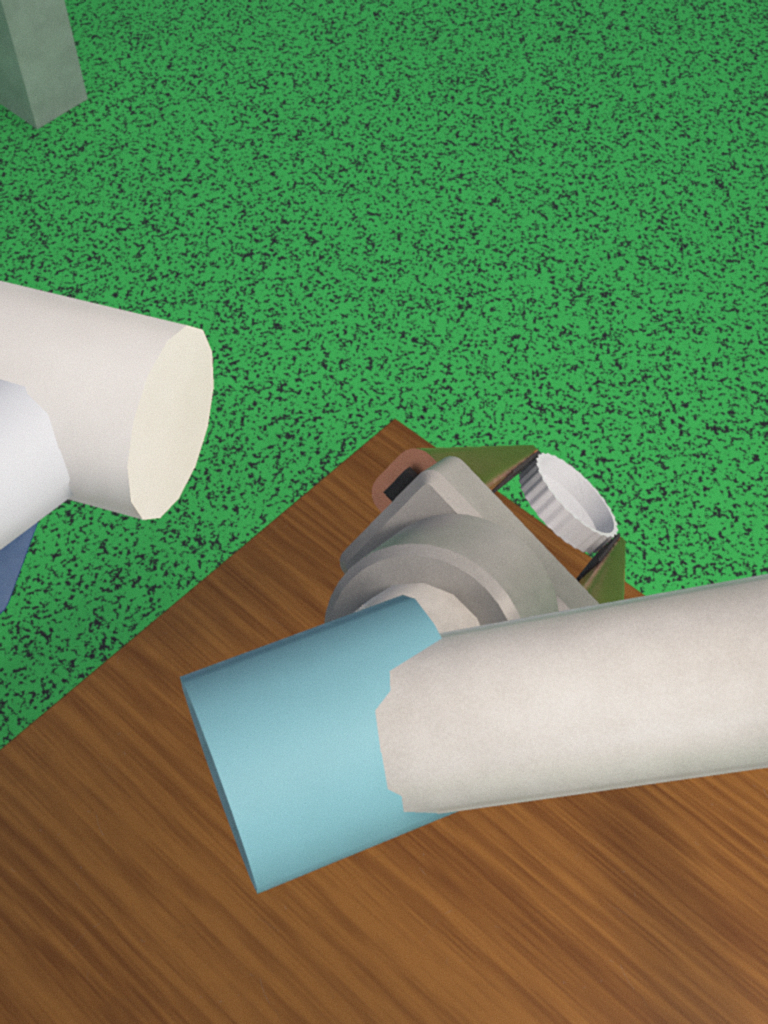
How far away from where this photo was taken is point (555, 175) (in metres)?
2.566

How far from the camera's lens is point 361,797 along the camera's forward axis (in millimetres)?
323

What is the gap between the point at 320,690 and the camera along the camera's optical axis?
32.5cm

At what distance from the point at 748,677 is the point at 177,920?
584mm

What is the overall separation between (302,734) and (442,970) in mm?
513

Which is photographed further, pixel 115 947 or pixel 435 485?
pixel 115 947

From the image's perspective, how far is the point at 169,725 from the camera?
0.876 metres

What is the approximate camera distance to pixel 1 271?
2.432 m

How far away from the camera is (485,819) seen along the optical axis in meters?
0.834

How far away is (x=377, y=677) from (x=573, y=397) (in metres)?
1.948

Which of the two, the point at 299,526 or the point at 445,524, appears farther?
the point at 299,526

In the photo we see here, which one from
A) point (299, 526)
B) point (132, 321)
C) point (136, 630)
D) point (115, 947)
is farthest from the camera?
point (136, 630)

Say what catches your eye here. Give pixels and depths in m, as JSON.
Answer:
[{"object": "cap", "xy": [572, 498], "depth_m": 0.614}]

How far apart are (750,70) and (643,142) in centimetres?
34.0

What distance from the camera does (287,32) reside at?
2.852 meters

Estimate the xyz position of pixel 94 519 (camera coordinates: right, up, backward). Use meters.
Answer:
(-0.465, -0.012, -2.098)

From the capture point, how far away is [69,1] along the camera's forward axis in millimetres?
2931

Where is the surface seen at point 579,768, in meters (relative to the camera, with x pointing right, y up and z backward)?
(0.047, -0.061, -0.313)
